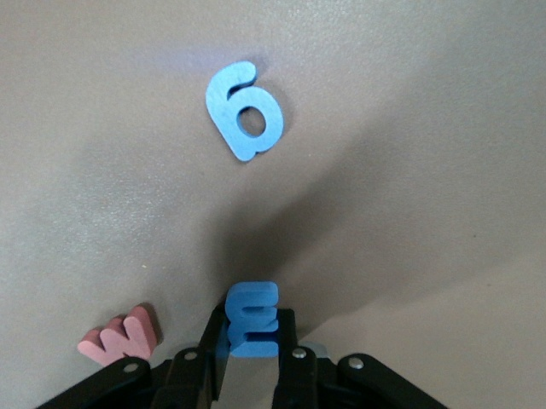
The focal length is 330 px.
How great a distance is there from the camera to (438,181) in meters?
0.14

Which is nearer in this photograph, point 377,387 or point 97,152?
point 377,387

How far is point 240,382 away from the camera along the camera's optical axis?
169 millimetres

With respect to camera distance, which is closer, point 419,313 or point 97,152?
point 97,152

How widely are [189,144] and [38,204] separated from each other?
2.84 inches

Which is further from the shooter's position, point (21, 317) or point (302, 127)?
point (21, 317)

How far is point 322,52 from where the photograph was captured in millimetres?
121

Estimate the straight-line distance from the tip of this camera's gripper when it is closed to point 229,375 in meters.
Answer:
0.03

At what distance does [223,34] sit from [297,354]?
118 mm

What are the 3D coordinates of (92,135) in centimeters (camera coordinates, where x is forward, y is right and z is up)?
(13.1, -7.3, 2.8)

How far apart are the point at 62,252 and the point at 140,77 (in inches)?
3.38

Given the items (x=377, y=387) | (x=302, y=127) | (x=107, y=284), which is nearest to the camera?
(x=377, y=387)

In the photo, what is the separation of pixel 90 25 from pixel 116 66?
16 millimetres

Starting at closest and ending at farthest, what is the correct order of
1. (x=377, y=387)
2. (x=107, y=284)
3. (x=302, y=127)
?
(x=377, y=387), (x=302, y=127), (x=107, y=284)

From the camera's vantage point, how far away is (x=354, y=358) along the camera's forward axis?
0.11m

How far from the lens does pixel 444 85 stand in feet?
0.41

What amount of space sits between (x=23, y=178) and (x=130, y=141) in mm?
50

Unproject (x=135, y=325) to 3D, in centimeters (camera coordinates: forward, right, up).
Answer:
(15.0, -6.4, -5.5)

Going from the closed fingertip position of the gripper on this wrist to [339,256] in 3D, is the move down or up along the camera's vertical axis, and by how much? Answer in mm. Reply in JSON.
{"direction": "up", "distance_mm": 37}

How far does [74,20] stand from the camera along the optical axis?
11.8 centimetres

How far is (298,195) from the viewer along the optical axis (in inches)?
5.42

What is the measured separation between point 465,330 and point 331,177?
102 mm

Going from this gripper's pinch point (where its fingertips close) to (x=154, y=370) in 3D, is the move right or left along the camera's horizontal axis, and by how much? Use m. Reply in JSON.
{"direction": "left", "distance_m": 0.032}

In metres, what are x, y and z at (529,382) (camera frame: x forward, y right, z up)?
(0.167, 0.129, -0.090)

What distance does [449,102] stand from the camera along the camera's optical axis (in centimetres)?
12.5

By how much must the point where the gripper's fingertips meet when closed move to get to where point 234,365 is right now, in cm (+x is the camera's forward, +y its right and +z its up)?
(0.2, -1.0, -2.1)

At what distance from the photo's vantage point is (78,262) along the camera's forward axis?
0.489 feet
